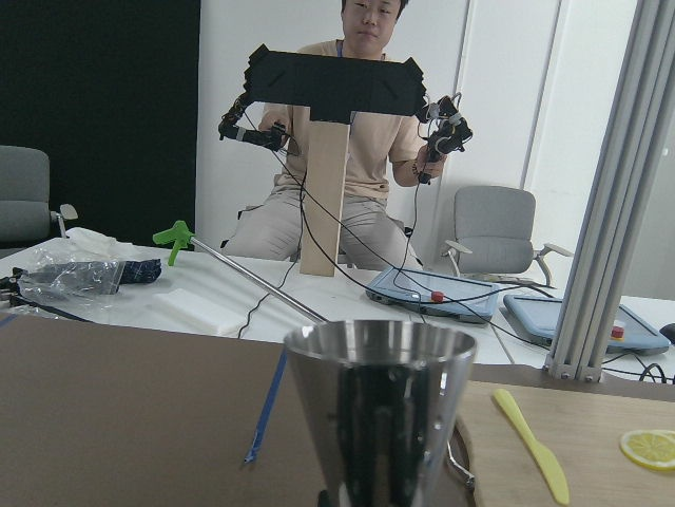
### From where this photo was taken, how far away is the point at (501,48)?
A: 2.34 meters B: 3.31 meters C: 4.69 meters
A

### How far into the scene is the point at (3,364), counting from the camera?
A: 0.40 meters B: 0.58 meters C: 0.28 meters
B

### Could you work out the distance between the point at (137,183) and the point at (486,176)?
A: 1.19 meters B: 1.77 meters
B

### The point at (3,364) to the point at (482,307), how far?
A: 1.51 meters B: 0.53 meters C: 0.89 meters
C

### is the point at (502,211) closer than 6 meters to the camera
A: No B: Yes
B

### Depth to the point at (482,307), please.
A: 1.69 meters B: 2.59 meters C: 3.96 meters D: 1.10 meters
D

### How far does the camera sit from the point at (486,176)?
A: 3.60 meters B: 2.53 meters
B

